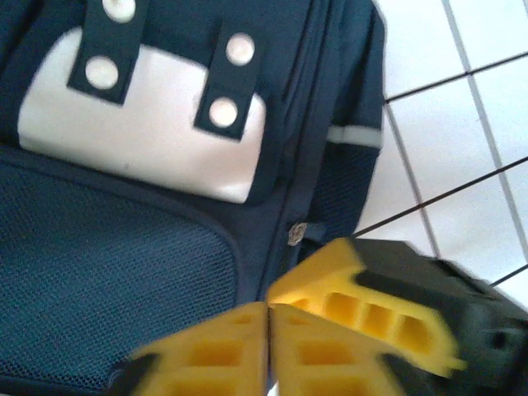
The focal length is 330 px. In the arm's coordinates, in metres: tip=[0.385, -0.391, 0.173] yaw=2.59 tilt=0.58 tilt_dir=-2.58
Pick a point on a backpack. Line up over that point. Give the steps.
Backpack: pixel (257, 156)
Spot straight below the gripper: (222, 272)
Error right in the picture ≈ 0.020 m
Error up in the picture ≈ 0.064 m
Picture right, in the arm's axes = (cos(yaw), sin(yaw)) = (cos(2.59), sin(2.59)) = (-0.852, 0.524)
Picture up, in the arm's axes = (-sin(yaw), cos(yaw)) = (-0.524, -0.852)
Move = error right * picture right + error up * picture up = 0.020 * (-0.852, 0.524) + 0.064 * (-0.524, -0.852) = (-0.051, -0.044) m
New position = tip + move = (0.385, -0.391) + (-0.051, -0.044) = (0.334, -0.435) m
Distance to move = sqrt((-0.051)^2 + (-0.044)^2) = 0.067 m
Already lined up (within 0.02 m)? 0.067 >= 0.02, so no
